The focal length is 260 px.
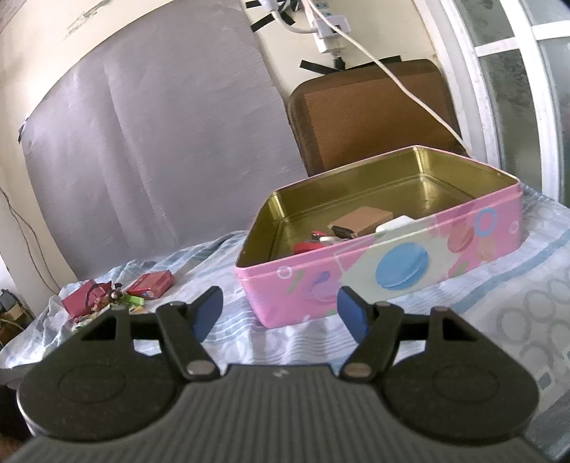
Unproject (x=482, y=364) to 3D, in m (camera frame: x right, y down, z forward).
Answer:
(0.050, 0.033, 0.044)

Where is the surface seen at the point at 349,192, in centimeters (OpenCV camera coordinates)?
(13.3, -7.6, 48.5)

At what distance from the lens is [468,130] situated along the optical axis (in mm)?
442

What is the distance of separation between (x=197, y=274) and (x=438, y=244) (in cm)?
36.9

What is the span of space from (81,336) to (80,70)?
725mm

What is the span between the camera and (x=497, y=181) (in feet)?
0.71

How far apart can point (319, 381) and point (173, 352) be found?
0.125 feet

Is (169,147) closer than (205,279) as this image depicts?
No

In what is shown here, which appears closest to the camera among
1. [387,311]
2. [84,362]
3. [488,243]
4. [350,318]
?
[84,362]

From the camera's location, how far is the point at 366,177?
18.53 inches

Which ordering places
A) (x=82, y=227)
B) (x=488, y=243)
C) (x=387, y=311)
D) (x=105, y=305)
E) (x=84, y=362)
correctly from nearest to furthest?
(x=84, y=362), (x=387, y=311), (x=488, y=243), (x=105, y=305), (x=82, y=227)

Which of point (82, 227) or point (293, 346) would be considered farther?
point (82, 227)

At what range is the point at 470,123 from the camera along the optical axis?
1.421 ft

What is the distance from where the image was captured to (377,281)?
21.0 centimetres

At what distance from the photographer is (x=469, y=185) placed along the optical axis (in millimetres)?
291

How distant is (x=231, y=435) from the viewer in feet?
0.11

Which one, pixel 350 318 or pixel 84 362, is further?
pixel 350 318

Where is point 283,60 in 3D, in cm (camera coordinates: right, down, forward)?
(0.9, -34.7, 45.0)

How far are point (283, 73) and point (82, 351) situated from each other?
1.782 feet

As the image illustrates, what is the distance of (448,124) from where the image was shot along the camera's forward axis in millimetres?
455

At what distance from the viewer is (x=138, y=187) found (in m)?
0.55

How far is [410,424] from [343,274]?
179 millimetres

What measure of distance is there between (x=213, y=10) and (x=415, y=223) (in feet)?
1.87
